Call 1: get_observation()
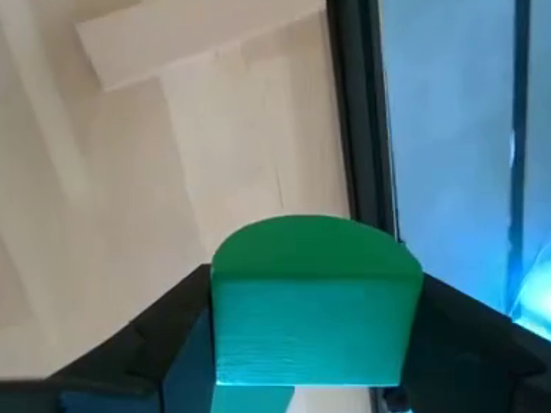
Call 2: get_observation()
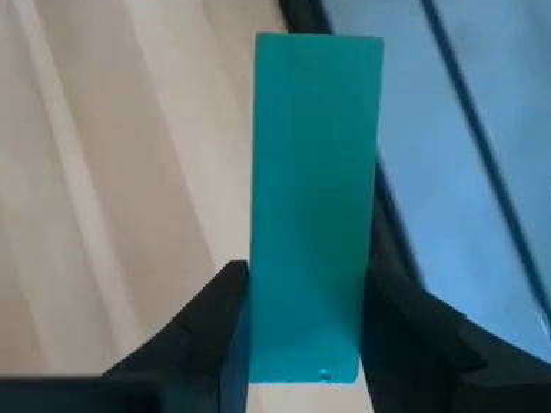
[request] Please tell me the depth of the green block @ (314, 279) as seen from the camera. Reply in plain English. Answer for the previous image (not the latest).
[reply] In camera coordinates, the green block @ (314, 279) has a depth of 3.4 inches.
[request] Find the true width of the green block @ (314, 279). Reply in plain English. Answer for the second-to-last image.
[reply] A grasp on the green block @ (314, 279) requires a jaw opening of about 1.5 inches.
